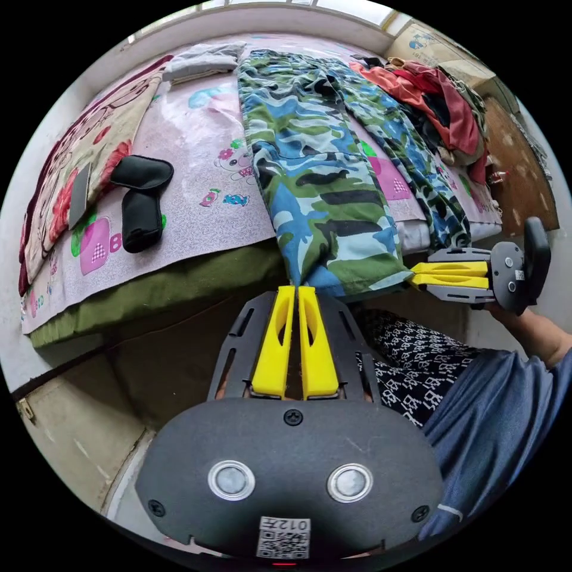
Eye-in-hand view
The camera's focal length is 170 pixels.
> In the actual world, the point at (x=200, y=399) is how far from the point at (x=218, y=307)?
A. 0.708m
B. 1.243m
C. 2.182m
A
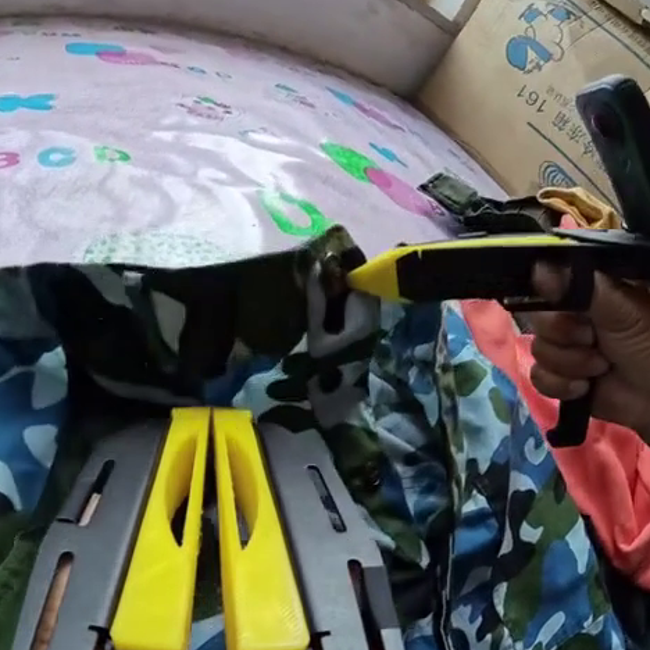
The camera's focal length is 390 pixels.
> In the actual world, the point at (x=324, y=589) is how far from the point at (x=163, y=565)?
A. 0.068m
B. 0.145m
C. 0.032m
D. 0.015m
C
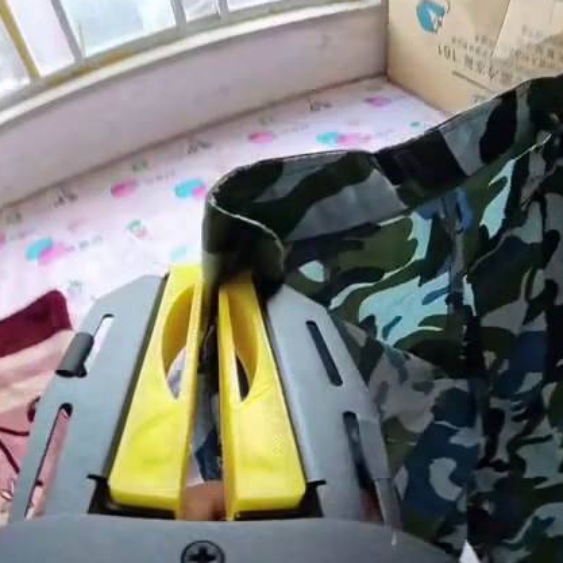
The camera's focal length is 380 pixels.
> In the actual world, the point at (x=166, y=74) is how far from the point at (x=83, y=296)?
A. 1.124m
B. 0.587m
A
